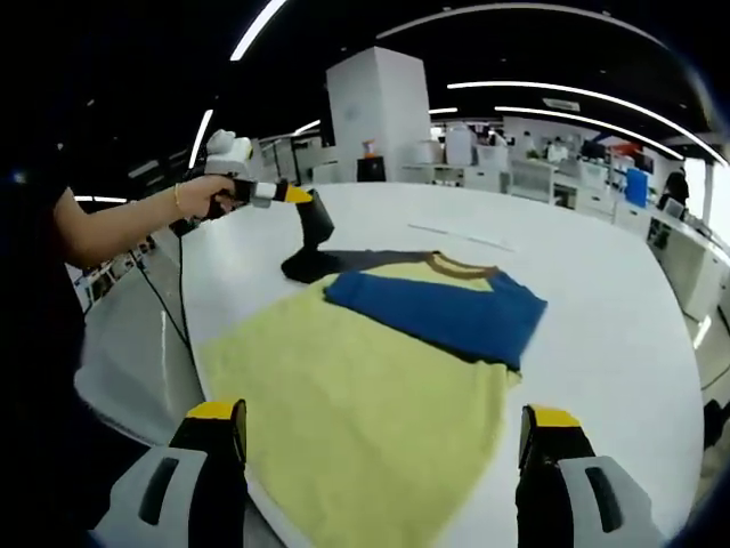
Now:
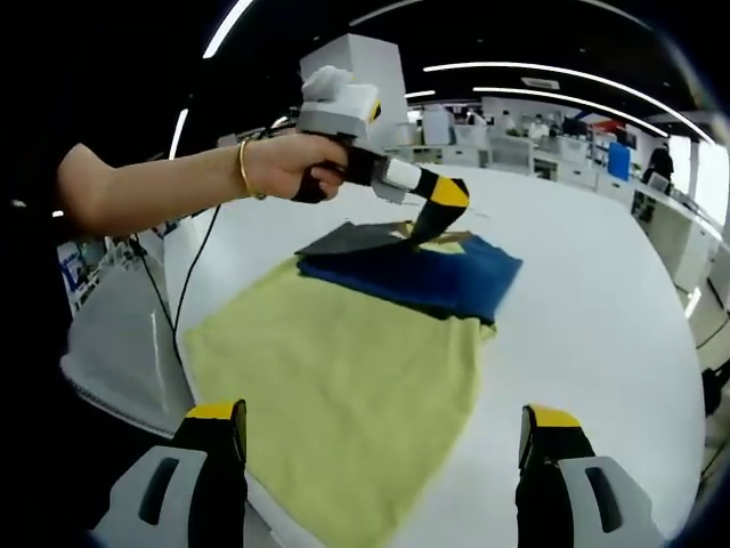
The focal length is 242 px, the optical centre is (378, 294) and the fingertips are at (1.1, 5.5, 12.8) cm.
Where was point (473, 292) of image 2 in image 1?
[500, 337]
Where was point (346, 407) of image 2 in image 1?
[370, 441]
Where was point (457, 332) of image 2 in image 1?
[485, 378]
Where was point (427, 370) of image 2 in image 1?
[452, 413]
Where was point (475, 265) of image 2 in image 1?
[502, 307]
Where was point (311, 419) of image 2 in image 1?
[335, 450]
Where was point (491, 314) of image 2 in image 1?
[516, 360]
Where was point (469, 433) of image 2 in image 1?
[491, 476]
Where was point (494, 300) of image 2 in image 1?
[520, 346]
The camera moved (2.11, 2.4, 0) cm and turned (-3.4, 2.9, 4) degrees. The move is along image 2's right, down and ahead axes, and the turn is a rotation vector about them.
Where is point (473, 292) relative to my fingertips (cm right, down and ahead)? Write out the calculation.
In image 1: (500, 337)
Lens distortion: too large to triangulate
Estimated depth ~ 26.0 cm
Right of the camera ~ 10.8 cm
Down from the camera ~ -0.2 cm
Offset = (right, down, depth) - fingertips = (10.8, -0.2, 26.0) - (1.1, 5.5, 12.8) = (9.7, -5.7, 13.2) cm
Between the fingers? no
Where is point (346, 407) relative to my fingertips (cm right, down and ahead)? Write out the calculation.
In image 1: (370, 441)
Lens distortion: too large to triangulate
Estimated depth ~ 18.4 cm
Right of the camera ~ -2.7 cm
Down from the camera ~ 9.3 cm
Offset = (right, down, depth) - fingertips = (-2.7, 9.3, 18.4) - (1.1, 5.5, 12.8) = (-3.8, 3.8, 5.6) cm
Between the fingers? no
